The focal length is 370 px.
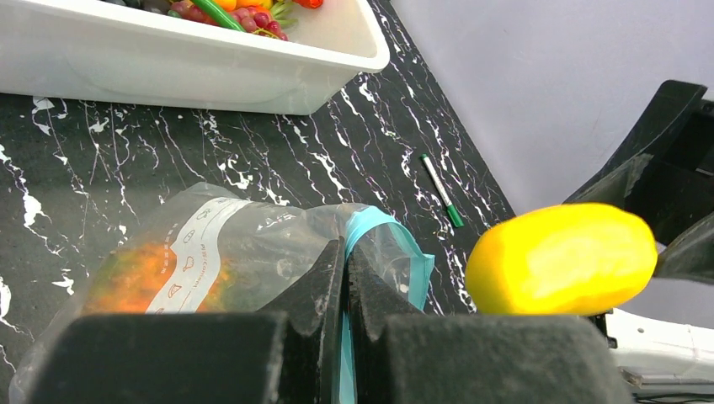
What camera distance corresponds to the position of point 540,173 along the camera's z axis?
74.3cm

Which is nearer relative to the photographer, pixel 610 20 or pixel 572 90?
pixel 610 20

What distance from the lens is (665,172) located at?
0.244 metres

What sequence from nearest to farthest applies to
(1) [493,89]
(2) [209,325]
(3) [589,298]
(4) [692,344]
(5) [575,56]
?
1. (2) [209,325]
2. (3) [589,298]
3. (4) [692,344]
4. (5) [575,56]
5. (1) [493,89]

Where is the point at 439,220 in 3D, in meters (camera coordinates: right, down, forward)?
(0.147, 0.024, 0.604)

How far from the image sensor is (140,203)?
0.353 m

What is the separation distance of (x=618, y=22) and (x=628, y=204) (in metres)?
0.518

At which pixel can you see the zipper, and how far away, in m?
(376,221), 0.148 m

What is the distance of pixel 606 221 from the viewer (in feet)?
0.574

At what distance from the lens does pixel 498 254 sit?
170 mm

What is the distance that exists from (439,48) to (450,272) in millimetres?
523

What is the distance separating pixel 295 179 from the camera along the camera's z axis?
1.539 ft

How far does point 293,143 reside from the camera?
0.492 m

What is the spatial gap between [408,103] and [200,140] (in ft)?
1.351

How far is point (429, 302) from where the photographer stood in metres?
0.518

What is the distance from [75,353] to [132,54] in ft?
1.120

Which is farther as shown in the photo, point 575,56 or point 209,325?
point 575,56

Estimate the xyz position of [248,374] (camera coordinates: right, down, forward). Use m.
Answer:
(-0.009, 0.015, 0.032)
